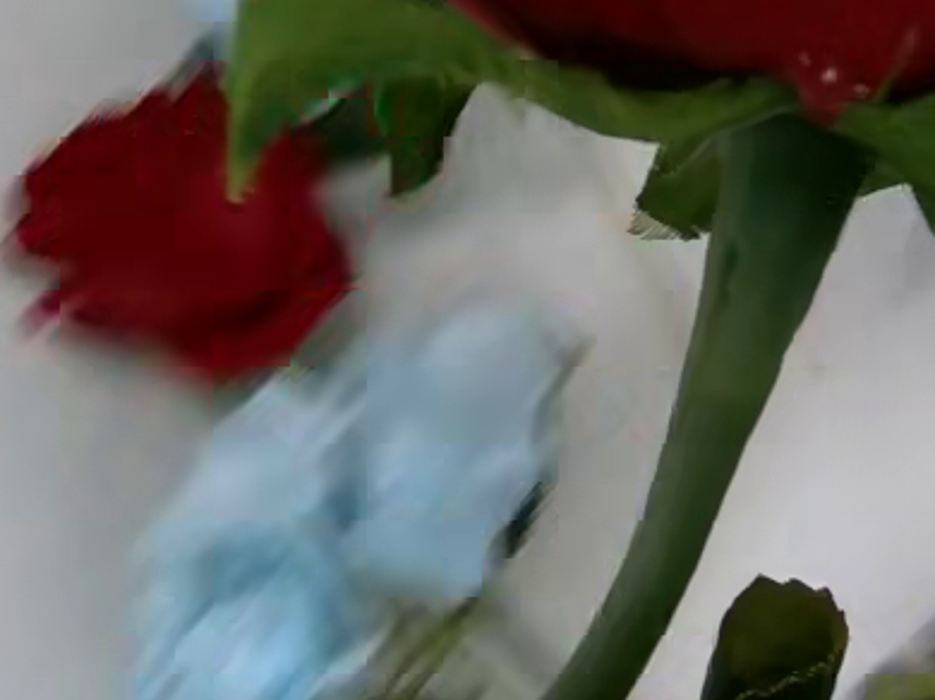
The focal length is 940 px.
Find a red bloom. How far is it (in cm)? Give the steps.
Position in the image: (145, 219)
Edge pixels: (135, 105), (220, 377)
Apparent size = sqrt((220 - 135)^2 + (377 - 105)^2) = 285 px
Physical size ≈ 7.5 cm
Distance from the camera = focal length * physical size / apparent size = 940 * 7.5 / 285 = 24.7 cm
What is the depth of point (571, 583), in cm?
34.3
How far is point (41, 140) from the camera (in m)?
0.27
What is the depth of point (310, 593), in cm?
22.7
